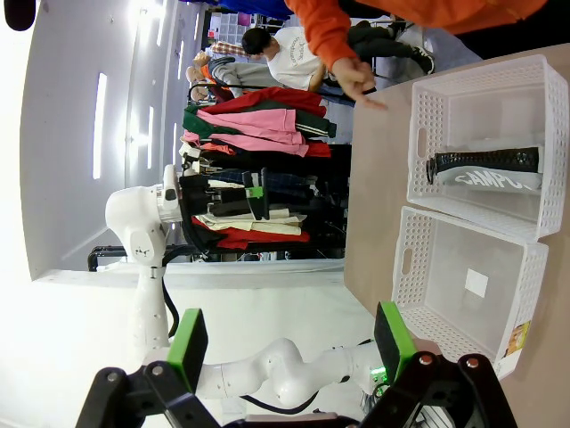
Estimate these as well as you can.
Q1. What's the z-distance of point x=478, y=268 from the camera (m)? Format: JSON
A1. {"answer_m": 0.450}

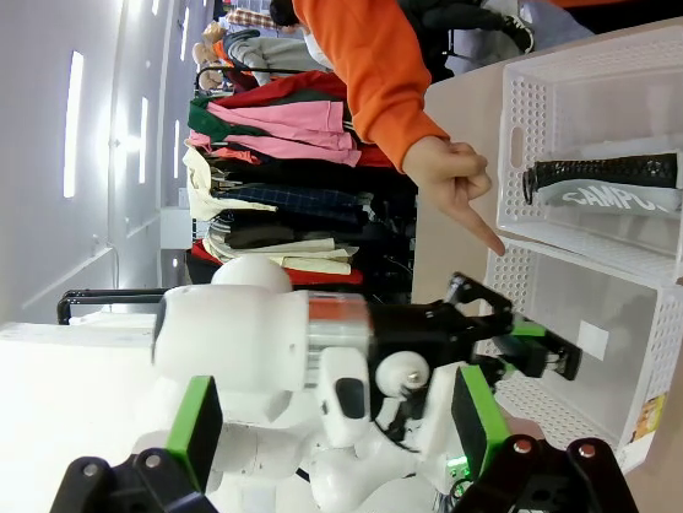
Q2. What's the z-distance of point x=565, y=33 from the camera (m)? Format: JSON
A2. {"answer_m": 1.450}

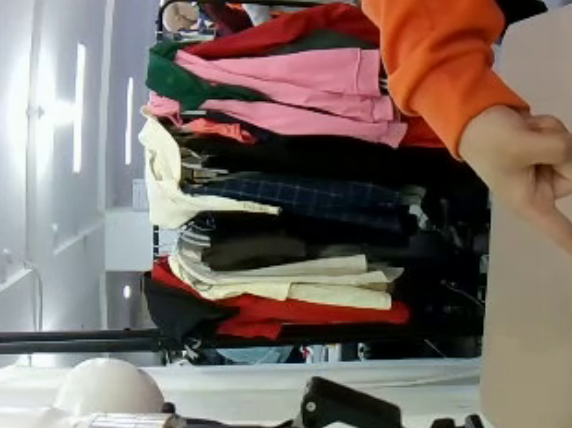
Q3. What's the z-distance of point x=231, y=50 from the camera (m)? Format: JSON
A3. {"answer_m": 1.872}

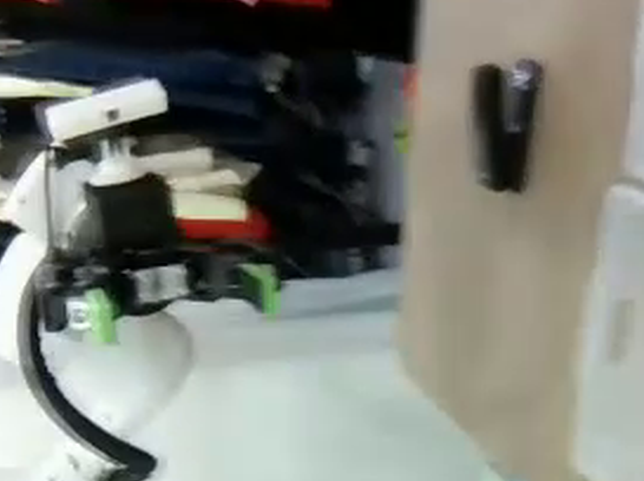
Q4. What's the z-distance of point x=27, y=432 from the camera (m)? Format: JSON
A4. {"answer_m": 1.715}

